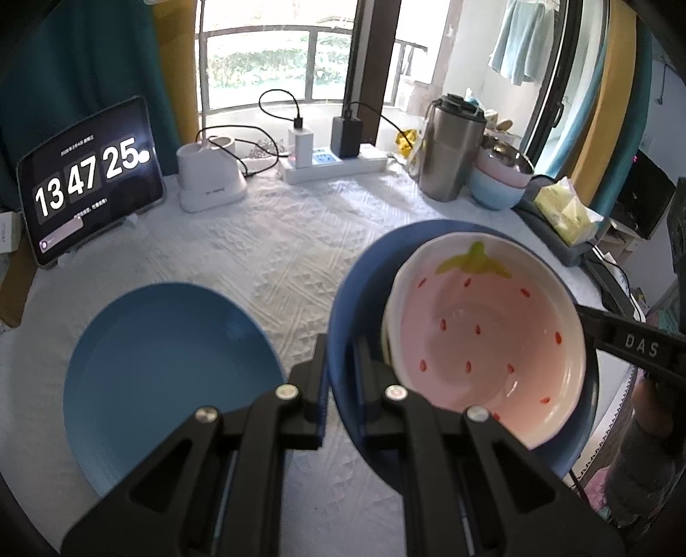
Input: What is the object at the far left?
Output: It is a dark-screened tablet showing a digital clock.
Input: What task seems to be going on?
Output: The gripper seems to be moving or stacking dishes on the table.
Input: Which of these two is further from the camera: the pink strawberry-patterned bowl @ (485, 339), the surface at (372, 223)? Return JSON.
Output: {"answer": "surface at (372, 223)"}
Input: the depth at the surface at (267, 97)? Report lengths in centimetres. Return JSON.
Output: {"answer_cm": 157.4}
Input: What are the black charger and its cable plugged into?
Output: a white power strip
